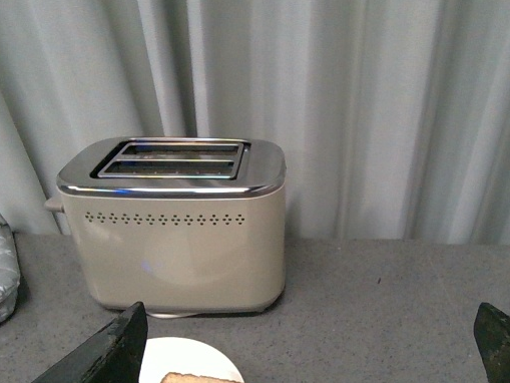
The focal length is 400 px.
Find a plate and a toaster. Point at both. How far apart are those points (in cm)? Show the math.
Plate: at (167, 354), depth ≈ 43.7 cm
Toaster: at (176, 219), depth ≈ 41.7 cm
Difference in the image plane ≈ 14.9 cm
Depth difference = 43.7 - 41.7 = 2.0 cm
Straight-line distance = √(difference in the image plane² + depth difference²) = √(14.9² + 2.0²) = 15.0 cm
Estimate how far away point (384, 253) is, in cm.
62.2
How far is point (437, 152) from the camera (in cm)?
62.5
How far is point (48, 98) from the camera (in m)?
0.585
